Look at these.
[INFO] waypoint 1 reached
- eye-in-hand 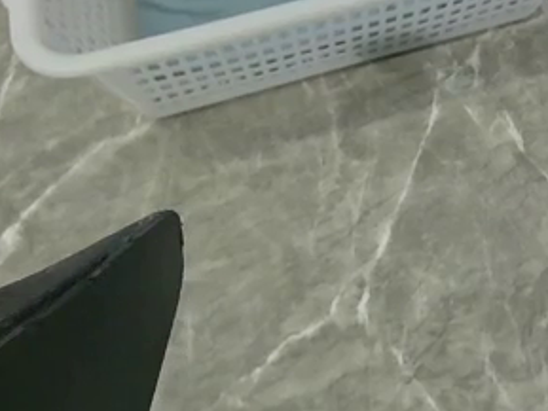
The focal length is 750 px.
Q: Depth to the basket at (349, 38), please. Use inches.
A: 17.1 in
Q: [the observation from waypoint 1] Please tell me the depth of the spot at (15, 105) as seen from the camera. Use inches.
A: 20.6 in
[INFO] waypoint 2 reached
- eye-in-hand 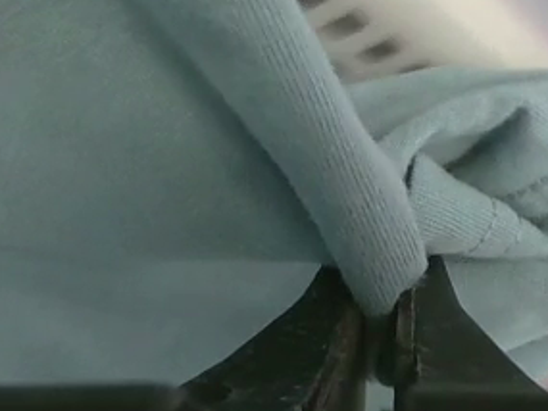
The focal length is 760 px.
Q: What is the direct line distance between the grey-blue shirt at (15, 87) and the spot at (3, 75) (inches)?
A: 0.1 in
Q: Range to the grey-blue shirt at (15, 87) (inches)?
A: 4.7 in
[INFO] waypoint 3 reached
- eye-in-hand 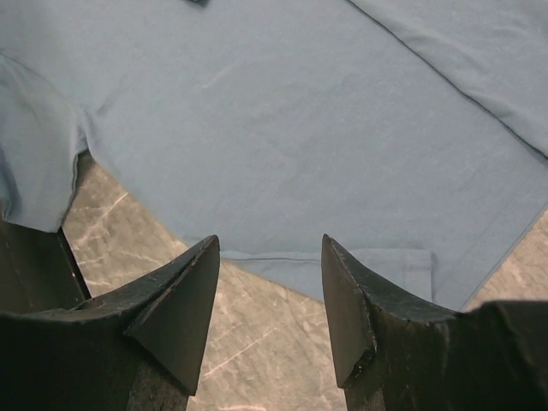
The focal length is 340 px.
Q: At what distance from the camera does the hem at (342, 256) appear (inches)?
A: 4.6 in
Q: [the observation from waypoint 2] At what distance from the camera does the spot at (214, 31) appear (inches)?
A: 4.3 in
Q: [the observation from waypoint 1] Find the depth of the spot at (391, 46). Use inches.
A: 18.4 in
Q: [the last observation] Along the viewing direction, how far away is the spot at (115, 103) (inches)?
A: 15.0 in
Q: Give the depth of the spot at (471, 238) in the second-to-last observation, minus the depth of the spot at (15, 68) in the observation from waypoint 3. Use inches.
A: -11.0 in
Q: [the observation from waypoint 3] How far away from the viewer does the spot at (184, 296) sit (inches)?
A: 3.9 in
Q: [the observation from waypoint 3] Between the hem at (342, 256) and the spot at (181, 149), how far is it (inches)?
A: 11.2 in
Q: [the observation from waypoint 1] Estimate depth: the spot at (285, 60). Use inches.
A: 17.5 in
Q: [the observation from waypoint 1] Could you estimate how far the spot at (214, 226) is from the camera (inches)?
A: 17.8 in
